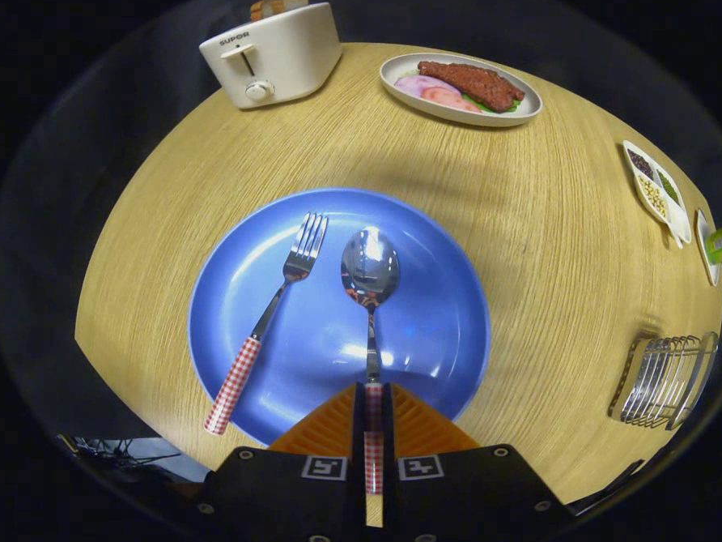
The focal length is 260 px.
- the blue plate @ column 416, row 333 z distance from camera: 16.5cm
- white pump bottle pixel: White pump bottle not found
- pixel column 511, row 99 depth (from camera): 20.4cm
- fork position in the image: column 270, row 313
